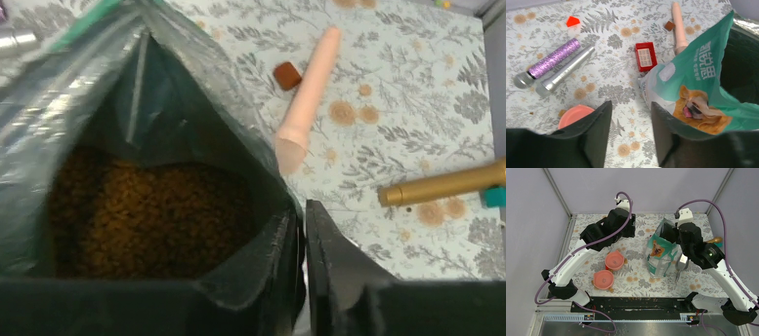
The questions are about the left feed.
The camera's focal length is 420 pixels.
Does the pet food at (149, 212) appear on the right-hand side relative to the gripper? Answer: no
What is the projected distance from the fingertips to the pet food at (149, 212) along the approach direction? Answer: The forward offset of the pet food at (149, 212) from the gripper's fingertips along the gripper's axis is 0.9 inches.
